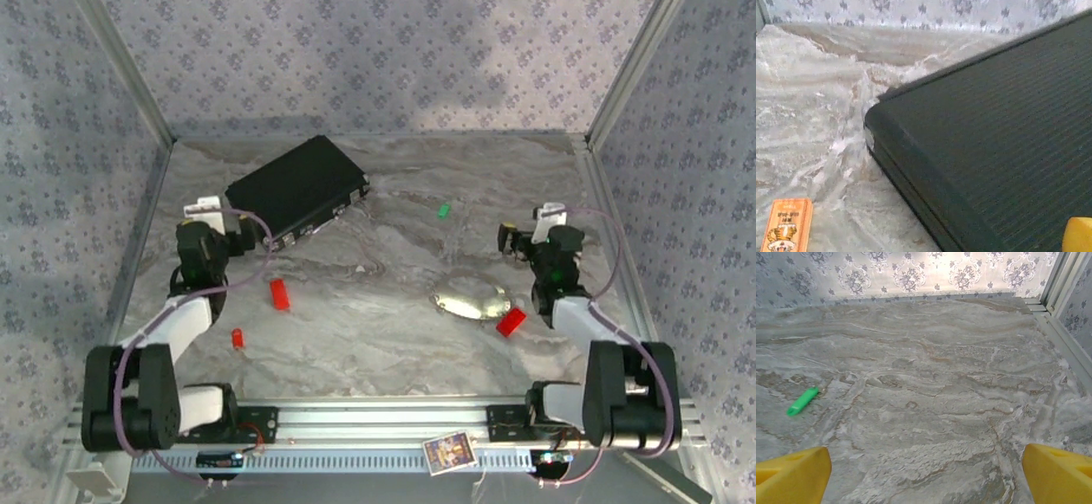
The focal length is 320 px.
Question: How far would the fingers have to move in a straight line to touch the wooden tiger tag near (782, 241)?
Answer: around 17.0 cm

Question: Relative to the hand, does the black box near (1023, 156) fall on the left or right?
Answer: right

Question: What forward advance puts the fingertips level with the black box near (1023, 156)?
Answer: around 11.2 cm

